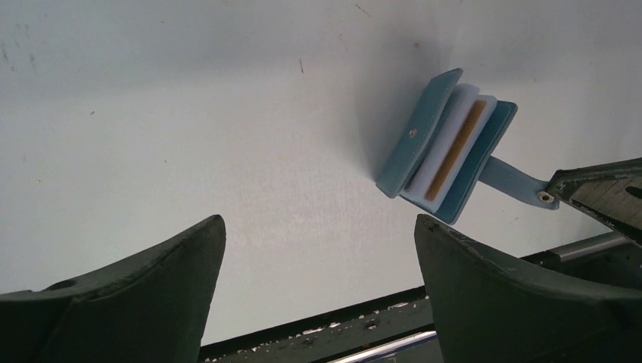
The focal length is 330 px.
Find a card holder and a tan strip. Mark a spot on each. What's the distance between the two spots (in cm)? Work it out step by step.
Card holder: pixel (484, 169), depth ≈ 22.5 cm
Tan strip: pixel (480, 103), depth ≈ 22.4 cm
Gap in the image plane ≈ 4.6 cm
Depth gap = 22.5 - 22.4 = 0.1 cm
Distance = √(gap in the image plane² + depth gap²) = √(4.6² + 0.1²) = 4.6 cm
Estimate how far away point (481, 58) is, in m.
0.30
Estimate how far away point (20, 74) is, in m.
0.21
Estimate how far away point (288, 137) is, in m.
0.27
